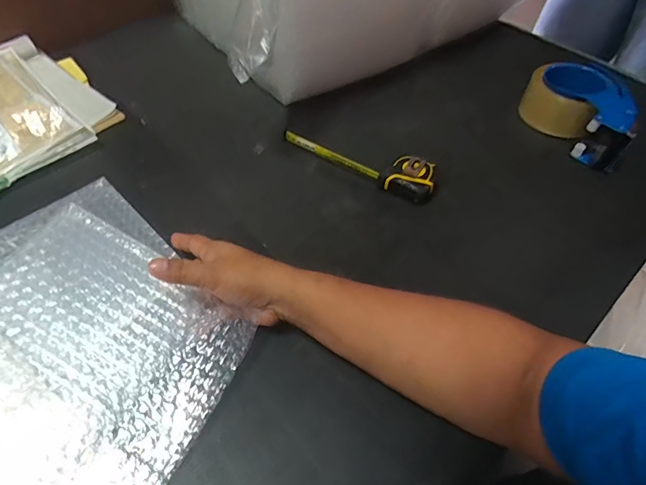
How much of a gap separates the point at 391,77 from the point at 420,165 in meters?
0.141

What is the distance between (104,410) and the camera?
321 millimetres

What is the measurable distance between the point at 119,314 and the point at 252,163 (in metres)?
0.247

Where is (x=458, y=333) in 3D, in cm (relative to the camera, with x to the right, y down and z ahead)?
(9.9, 6.7, 30.9)

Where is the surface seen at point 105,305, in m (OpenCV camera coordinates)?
(-0.193, 0.056, 0.357)

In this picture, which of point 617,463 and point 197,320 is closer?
point 617,463

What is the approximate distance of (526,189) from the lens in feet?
1.779

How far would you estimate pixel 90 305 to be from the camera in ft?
1.161

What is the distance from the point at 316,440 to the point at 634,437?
207mm

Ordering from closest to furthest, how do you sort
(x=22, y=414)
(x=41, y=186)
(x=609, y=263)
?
(x=22, y=414)
(x=41, y=186)
(x=609, y=263)

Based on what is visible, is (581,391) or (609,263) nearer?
(581,391)

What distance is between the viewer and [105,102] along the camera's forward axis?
56.4 cm

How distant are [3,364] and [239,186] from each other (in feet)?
0.946

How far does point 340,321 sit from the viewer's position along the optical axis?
0.329 metres

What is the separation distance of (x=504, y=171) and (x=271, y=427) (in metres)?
0.423

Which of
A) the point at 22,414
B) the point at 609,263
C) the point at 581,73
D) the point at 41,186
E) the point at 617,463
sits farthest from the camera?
the point at 581,73

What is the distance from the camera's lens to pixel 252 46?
1.369ft

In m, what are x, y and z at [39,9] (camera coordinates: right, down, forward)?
(-0.423, -0.347, 0.596)

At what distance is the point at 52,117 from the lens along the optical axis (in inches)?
20.28

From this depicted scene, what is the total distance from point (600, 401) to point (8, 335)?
0.426m

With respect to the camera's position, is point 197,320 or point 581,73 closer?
point 197,320

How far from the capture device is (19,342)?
12.71 inches

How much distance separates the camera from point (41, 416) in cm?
30.8
